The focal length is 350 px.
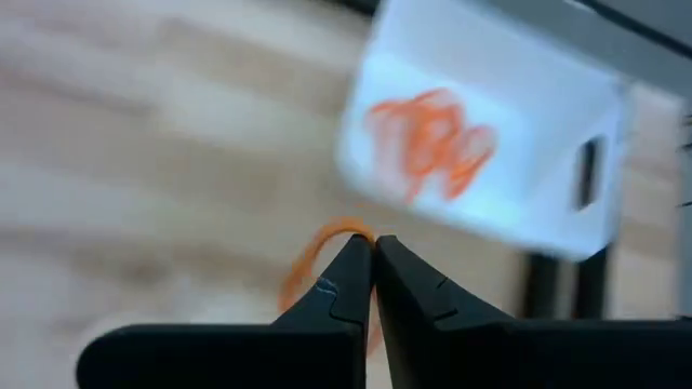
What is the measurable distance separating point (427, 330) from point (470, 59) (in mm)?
275

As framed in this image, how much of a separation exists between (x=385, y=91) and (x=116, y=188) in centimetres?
21.3

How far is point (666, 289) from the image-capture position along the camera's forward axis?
1.147 feet

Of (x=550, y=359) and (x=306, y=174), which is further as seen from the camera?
(x=306, y=174)

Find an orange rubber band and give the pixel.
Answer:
[311,258]

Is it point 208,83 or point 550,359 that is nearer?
point 550,359

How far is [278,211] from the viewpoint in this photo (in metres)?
0.263

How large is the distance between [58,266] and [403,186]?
0.805 feet

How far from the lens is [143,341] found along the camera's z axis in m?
0.034

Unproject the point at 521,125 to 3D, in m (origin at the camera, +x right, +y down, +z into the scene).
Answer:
(0.164, -0.062, 0.323)

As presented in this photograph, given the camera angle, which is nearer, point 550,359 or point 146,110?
point 550,359

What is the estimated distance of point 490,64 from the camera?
0.283 m

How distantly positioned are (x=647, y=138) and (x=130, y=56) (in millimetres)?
495

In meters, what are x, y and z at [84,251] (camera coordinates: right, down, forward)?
(-0.168, 0.038, 0.227)

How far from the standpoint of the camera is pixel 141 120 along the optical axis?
245mm

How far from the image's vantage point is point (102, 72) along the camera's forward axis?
241mm

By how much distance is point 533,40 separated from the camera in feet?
0.816

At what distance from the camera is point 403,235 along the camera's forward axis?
0.945 ft
